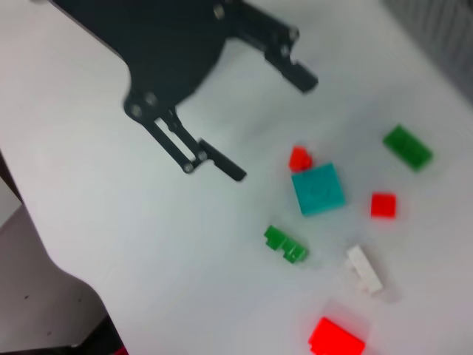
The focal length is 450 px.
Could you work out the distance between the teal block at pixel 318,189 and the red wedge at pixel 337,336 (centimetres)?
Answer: 10cm.
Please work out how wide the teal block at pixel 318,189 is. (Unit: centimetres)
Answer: 3cm.
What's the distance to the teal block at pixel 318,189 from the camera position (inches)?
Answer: 13in.
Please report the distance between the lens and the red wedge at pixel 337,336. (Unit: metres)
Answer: 0.29m.
